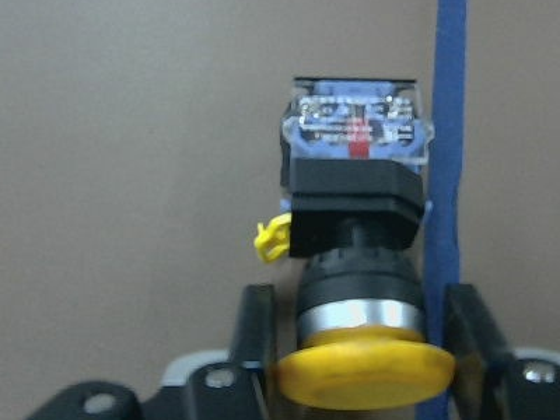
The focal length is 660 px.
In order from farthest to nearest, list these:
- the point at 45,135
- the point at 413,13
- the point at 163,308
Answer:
the point at 413,13
the point at 45,135
the point at 163,308

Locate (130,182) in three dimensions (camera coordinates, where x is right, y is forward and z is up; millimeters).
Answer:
(-41, 182, 8)

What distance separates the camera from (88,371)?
0.529 feet

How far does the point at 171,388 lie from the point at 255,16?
0.13m

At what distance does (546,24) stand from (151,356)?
0.16 metres

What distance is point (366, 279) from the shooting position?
0.449ft

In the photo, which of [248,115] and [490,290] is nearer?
[490,290]

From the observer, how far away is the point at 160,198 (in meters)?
0.18

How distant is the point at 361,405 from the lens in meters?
0.14

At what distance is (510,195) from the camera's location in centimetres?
18.3

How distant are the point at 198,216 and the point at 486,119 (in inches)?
3.55

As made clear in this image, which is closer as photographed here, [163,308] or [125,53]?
[163,308]

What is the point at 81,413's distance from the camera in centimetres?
10.7

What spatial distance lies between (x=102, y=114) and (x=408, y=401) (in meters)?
0.12

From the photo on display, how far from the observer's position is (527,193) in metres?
0.18

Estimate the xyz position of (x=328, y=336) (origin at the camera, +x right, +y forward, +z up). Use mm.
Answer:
(10, 134, -25)

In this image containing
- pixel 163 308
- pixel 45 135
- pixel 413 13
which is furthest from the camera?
pixel 413 13

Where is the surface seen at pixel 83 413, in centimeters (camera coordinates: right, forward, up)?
(-3.1, 10.7, -3.2)

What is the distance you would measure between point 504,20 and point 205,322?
0.449 feet

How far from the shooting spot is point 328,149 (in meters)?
0.15

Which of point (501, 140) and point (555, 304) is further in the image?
point (501, 140)

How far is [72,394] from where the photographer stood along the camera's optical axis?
11.1 cm
